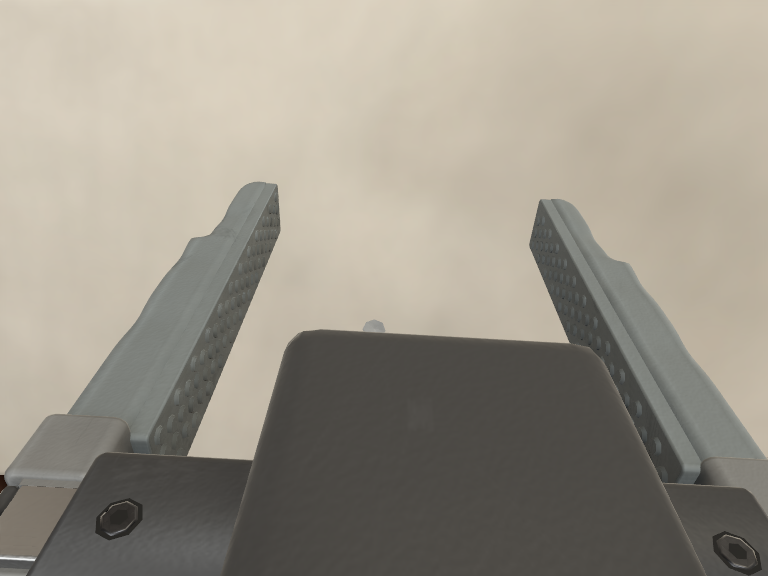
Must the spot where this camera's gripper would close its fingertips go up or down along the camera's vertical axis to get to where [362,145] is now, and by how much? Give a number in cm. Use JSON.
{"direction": "up", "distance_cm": 3.9}

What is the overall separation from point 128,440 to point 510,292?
219mm

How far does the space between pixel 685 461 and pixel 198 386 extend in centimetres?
8.4

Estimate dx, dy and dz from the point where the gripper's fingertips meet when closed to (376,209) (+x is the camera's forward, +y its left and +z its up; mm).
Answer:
(80, 11, 14)

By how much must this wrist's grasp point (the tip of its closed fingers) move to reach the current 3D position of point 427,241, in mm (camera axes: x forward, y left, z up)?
(89, -14, -1)

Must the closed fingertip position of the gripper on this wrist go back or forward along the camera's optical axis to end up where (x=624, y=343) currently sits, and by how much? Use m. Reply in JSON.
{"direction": "back", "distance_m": 0.063}

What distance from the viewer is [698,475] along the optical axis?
0.080 metres

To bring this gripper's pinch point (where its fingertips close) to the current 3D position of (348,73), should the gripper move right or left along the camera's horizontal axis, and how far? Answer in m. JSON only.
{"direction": "left", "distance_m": 0.022}

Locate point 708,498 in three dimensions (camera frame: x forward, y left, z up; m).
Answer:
(0.063, -0.039, -0.025)

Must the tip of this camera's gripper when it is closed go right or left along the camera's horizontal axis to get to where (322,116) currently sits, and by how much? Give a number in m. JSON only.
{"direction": "left", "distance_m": 0.034}

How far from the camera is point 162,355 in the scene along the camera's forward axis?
0.093 m

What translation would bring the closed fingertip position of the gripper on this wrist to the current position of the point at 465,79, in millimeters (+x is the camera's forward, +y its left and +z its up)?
(46, -26, 62)

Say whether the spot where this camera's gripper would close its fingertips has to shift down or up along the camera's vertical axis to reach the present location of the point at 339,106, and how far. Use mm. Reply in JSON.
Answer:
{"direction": "up", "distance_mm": 53}

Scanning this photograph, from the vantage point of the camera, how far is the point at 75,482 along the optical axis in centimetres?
6.9

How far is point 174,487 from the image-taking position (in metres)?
0.060

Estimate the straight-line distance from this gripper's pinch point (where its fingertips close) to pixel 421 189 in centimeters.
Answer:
7.7

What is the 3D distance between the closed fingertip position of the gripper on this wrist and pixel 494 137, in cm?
8.3

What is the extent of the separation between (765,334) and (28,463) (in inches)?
12.98

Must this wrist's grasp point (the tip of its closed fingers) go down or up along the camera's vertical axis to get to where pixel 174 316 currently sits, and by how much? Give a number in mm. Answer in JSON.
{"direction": "down", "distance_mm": 29}

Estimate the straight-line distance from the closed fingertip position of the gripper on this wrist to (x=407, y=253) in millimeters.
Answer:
93
